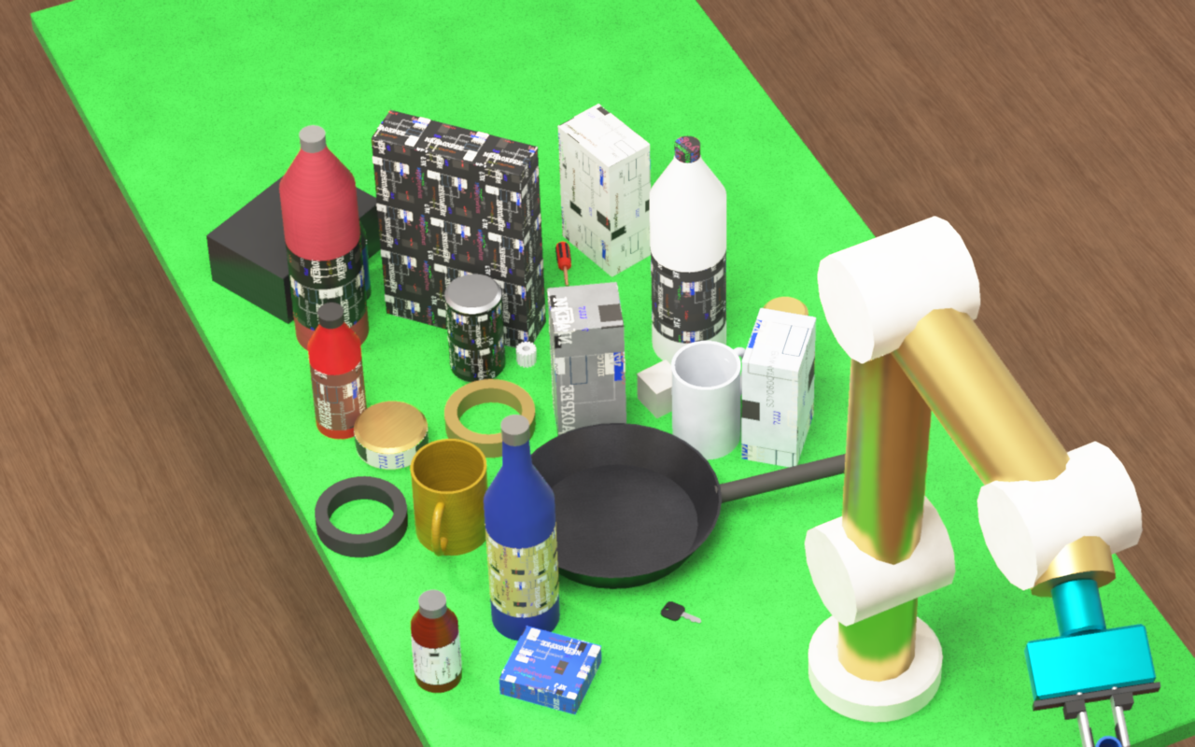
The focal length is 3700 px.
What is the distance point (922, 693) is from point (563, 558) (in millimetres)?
449

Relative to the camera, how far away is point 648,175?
14.480 ft

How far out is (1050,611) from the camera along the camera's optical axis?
407.9cm

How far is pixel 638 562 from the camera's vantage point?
4.14m

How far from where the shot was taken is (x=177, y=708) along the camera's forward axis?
5092mm

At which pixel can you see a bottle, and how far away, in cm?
(435, 644), 396.0 cm

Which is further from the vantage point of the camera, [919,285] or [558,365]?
[558,365]

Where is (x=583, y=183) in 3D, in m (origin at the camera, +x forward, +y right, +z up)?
(4.425, -0.016, 0.227)

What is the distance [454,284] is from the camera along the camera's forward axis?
14.107 ft

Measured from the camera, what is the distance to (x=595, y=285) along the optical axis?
4200mm

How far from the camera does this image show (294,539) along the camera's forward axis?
531.3 cm

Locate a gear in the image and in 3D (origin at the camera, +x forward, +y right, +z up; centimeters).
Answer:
[526, 354], at (435.9, -8.4, 2.3)

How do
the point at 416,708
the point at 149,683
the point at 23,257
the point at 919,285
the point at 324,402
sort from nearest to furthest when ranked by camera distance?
the point at 919,285 < the point at 416,708 < the point at 324,402 < the point at 149,683 < the point at 23,257

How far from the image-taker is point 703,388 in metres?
4.18

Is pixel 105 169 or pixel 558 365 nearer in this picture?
pixel 558 365

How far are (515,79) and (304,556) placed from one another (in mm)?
893

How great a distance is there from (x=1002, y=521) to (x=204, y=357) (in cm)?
224.1

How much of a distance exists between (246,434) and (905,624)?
5.815ft

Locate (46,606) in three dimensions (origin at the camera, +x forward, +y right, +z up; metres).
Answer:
(5.232, -0.780, -0.329)
